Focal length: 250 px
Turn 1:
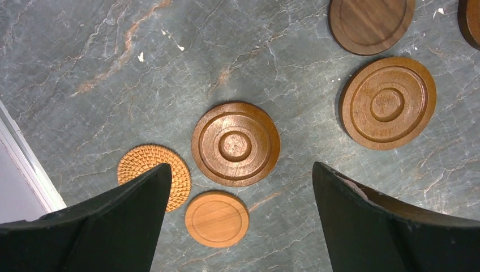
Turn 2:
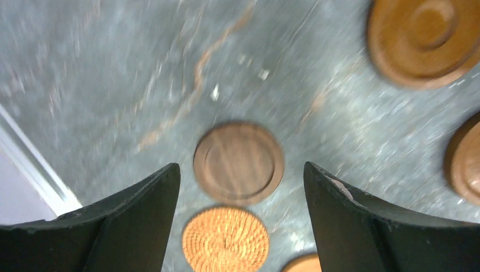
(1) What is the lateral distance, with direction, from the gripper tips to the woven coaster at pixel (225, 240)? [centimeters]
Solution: left: 1.8 cm
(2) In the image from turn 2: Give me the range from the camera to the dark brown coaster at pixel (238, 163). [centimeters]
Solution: 24.4 cm
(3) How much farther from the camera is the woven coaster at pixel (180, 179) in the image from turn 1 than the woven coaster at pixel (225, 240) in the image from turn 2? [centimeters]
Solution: 5.2 cm
